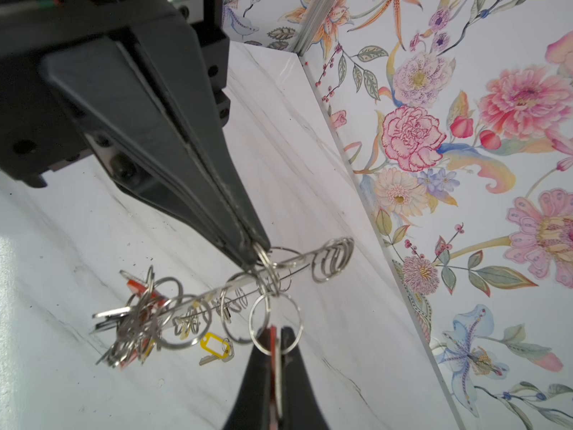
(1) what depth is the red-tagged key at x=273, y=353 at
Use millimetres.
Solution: I'd say 81 mm.
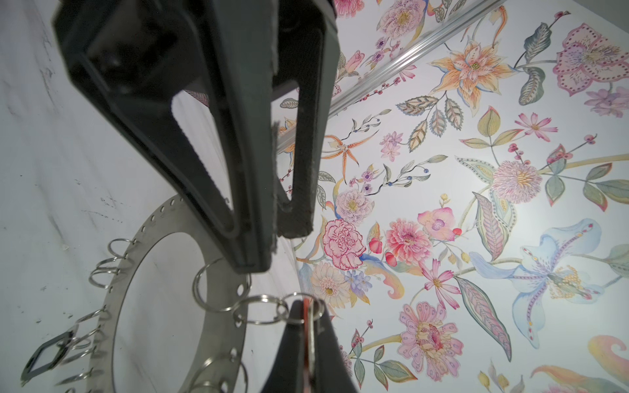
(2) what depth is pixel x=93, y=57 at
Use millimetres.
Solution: I'd say 60 mm.
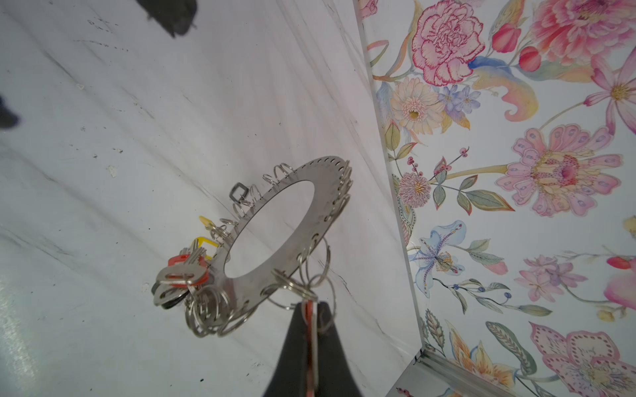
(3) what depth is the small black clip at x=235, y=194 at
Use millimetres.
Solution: I'd say 348 mm.
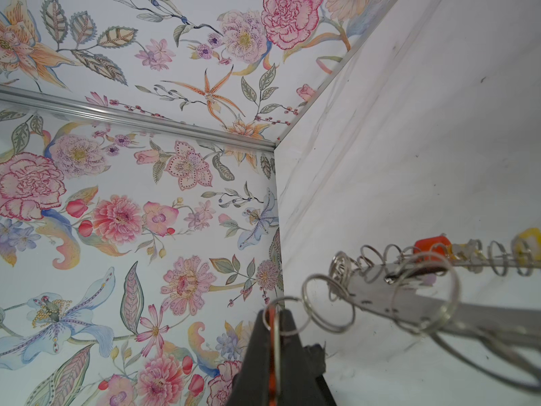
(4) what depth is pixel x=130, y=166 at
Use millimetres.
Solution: I'd say 694 mm.
